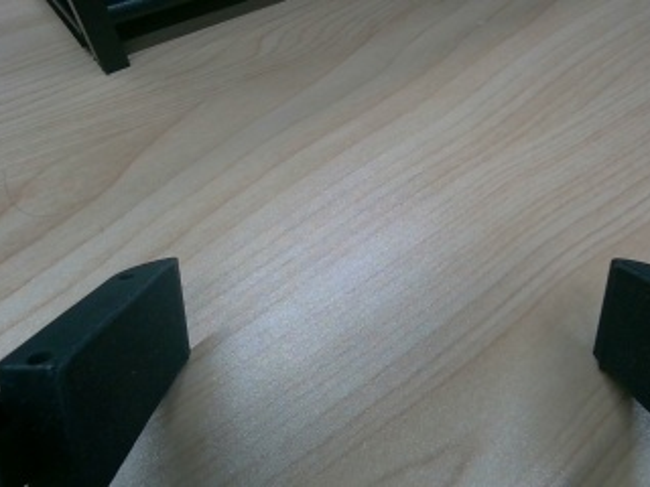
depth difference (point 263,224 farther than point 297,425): 4 centimetres
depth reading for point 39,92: 18 centimetres
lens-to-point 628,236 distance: 13 centimetres
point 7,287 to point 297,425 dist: 9 centimetres
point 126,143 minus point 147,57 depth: -4 centimetres
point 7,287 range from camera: 13 centimetres
